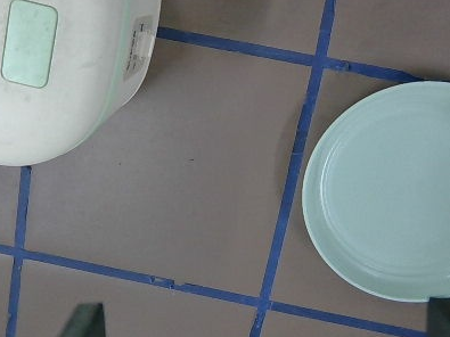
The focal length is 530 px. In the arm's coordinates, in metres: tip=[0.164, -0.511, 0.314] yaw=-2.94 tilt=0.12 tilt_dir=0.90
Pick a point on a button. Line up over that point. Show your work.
Button: at (32, 21)
Spot straight below the gripper: (270, 124)
Error right in the image ~ -0.125 m
Error up in the image ~ 0.092 m
Image right, in the arm's axes = (cos(yaw), sin(yaw)) = (cos(-2.94), sin(-2.94)) = (-0.980, -0.200)
Image up, in the arm's axes = (-sin(yaw), cos(yaw)) = (0.200, -0.980)
Move = error right * image right + error up * image up = -0.125 * (-0.980, -0.200) + 0.092 * (0.200, -0.980) = (0.141, -0.065) m
Target = tip + move = (0.164, -0.511) + (0.141, -0.065) = (0.305, -0.576) m
Length of the move = sqrt(0.141**2 + (-0.065)**2) = 0.155 m
Lined up before the move (within 0.02 m)? 0.155 >= 0.02, so no
